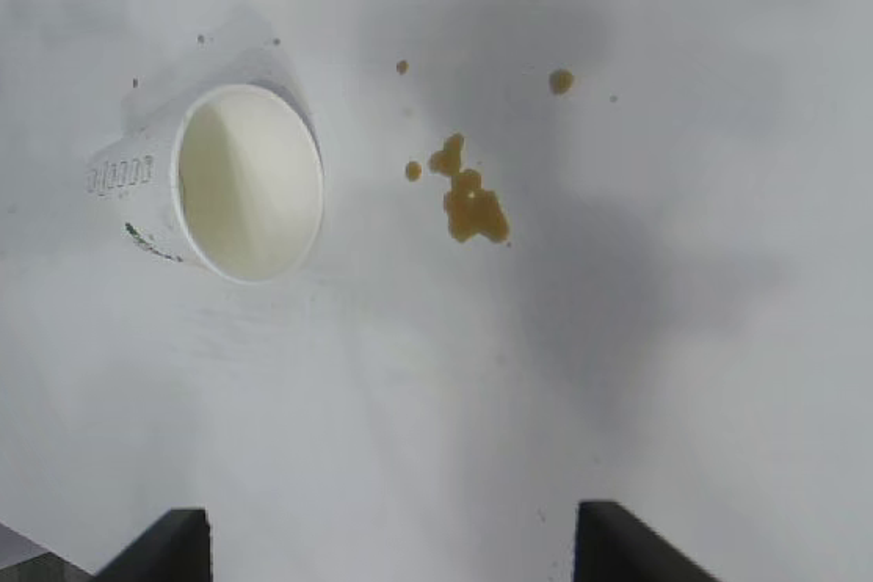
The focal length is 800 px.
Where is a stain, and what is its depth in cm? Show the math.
Pixel: (474, 210)
Edge pixels: (445, 143), (481, 235)
Apparent size = √((481 − 445)² + (235 − 143)²) = 99 px
Real size ≈ 4.3 cm
Depth = focal length × real size / apparent size = 800 × 4.3 / 99 = 34.7 cm
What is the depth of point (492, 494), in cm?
34.5
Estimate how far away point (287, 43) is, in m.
0.392
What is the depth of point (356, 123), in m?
0.372
